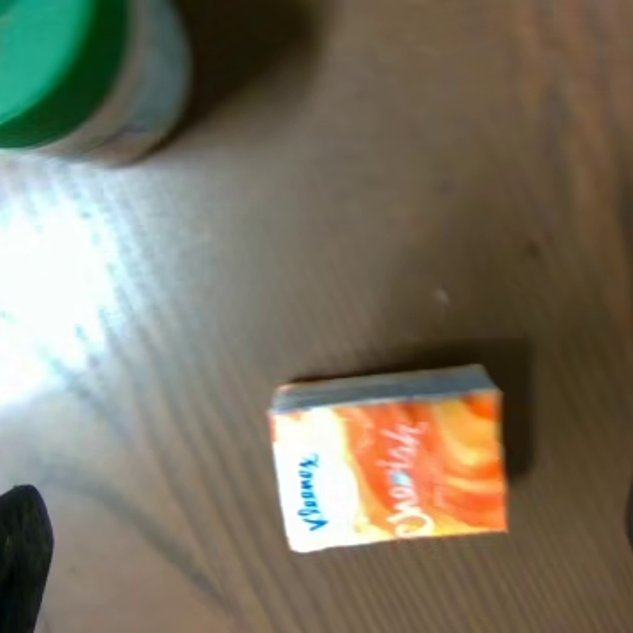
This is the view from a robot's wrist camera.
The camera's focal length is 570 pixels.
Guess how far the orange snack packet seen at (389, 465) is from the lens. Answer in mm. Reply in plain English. The orange snack packet seen at (389, 465) lies at roughly 180 mm from the camera.
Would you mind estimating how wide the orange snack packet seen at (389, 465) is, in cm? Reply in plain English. The estimated width of the orange snack packet seen at (389, 465) is 7.0 cm.
